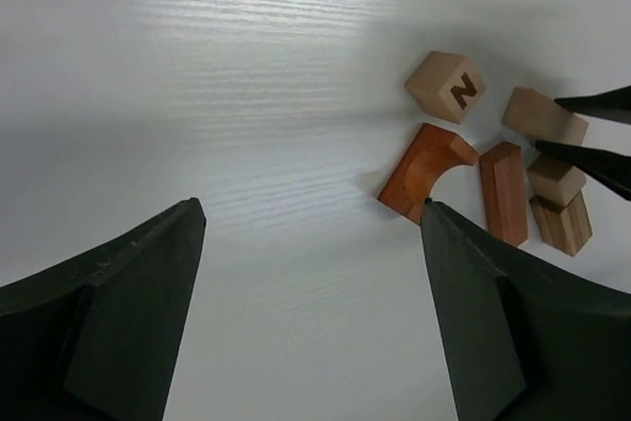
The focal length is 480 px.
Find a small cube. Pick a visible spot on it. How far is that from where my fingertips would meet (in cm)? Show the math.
Where the fingertips would meet: at (309, 211), depth ≈ 14.9 cm
Small cube: at (447, 86), depth ≈ 27.6 cm
Ahead = object depth − fingertip depth = 27.6 − 14.9 = 12.7 cm
Right of the fingertips ≈ 7.4 cm
Down from the fingertips ≈ -5.6 cm
Distance = √(ahead² + right² + down²) = √(12.7² + 7.4² + (-5.6)²) = 15.7 cm
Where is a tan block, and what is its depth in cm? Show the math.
Location: (532, 114)
Edge pixels: (536, 139), (554, 103)
Size in pixels = √((554 − 536)² + (139 − 103)²) = 40 px
Physical size ≈ 3.0 cm
Depth = focal length × physical size / size in pixels = 480 × 3.0 / 40 = 36.0 cm
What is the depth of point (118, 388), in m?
0.092
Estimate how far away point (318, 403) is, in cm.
33.7
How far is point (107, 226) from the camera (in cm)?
22.7
